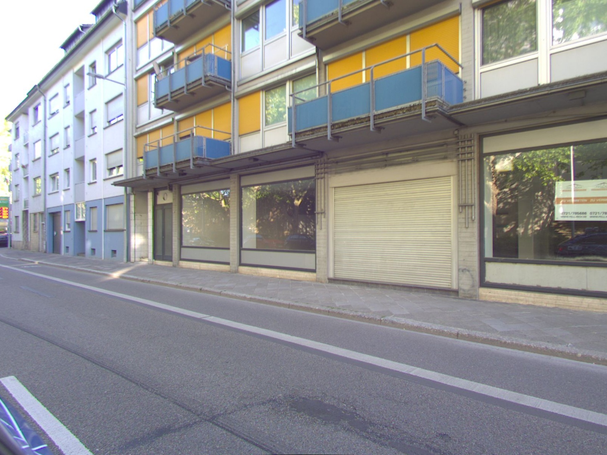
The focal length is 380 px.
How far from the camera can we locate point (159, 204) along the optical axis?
676 inches

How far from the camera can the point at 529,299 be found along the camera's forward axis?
7126 mm

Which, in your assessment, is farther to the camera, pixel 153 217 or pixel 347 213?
pixel 153 217

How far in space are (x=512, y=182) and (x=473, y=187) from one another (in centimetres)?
530

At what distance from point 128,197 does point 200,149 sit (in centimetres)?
852

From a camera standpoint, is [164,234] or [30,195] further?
[30,195]

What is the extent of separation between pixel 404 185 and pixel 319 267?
10.6ft

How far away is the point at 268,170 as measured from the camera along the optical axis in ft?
40.0

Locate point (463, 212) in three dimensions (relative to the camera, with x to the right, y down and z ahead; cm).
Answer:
(338, -30, 792)

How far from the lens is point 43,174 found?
29620mm

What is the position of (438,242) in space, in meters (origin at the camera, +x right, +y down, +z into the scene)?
(3.01, 0.32, 8.39)

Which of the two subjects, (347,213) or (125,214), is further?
(125,214)

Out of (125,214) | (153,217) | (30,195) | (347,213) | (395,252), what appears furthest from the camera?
(30,195)

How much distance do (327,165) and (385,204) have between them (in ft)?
6.85

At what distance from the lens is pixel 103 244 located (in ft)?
69.5

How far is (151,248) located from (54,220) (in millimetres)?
17008

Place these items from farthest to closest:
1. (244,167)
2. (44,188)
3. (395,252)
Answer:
(44,188) > (244,167) > (395,252)

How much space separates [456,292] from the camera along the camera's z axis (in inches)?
318

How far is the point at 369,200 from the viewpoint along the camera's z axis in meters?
9.58

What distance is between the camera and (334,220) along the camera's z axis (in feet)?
33.9

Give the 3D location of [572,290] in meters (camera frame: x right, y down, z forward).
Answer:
(4.82, 1.10, 6.71)

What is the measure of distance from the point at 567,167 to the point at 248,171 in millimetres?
10069

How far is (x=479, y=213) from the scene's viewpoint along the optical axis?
7733mm
